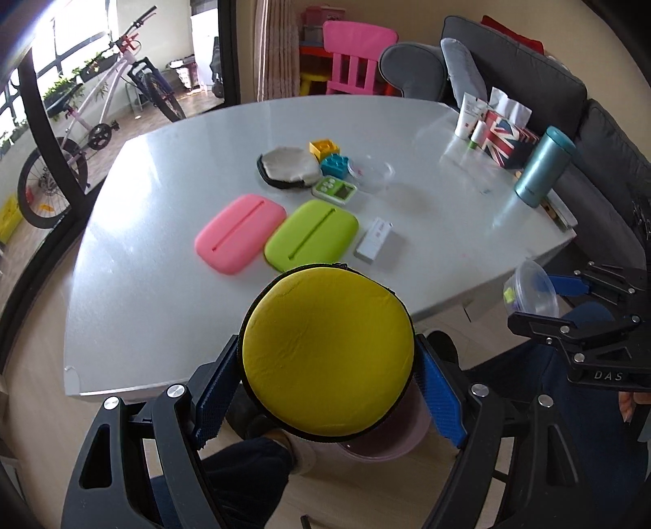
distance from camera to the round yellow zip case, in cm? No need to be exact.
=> 9 cm.
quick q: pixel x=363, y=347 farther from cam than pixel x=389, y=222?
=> No.
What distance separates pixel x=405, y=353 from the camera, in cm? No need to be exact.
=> 9 cm.
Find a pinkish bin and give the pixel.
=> x=390, y=440
